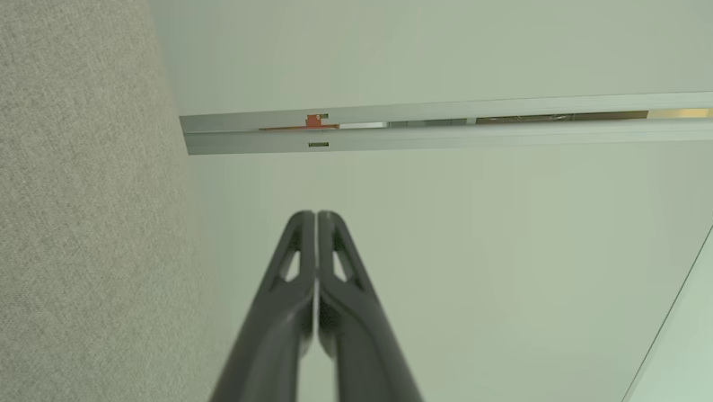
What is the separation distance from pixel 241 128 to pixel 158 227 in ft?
1.450

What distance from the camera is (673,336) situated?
1052 millimetres

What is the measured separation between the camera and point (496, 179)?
821 millimetres

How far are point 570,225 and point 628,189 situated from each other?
11.4 cm

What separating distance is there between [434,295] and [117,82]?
0.813 metres

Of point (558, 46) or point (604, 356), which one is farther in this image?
point (604, 356)

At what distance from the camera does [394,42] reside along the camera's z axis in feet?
2.213

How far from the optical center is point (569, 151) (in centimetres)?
80.4

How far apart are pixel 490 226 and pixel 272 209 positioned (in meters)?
0.418

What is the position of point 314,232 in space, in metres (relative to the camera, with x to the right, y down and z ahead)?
(-0.009, 0.007, 0.093)

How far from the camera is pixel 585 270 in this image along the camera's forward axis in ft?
3.121

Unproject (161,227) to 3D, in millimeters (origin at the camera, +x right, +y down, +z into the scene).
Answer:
(-153, 21, 328)

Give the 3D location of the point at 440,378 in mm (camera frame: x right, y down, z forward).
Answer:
(205, 437, 1110)

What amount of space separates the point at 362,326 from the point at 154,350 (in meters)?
0.295

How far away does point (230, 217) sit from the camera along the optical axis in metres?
0.825

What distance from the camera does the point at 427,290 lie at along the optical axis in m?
0.954

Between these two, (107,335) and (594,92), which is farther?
(594,92)

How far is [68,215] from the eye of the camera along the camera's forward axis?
0.212 m

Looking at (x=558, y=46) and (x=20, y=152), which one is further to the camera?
(x=558, y=46)

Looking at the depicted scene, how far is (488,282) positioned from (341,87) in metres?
0.524

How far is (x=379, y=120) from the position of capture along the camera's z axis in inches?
29.35

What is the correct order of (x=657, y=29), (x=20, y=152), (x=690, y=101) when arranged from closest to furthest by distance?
(x=20, y=152) < (x=657, y=29) < (x=690, y=101)

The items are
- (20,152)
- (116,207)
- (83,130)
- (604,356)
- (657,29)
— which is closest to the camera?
(20,152)
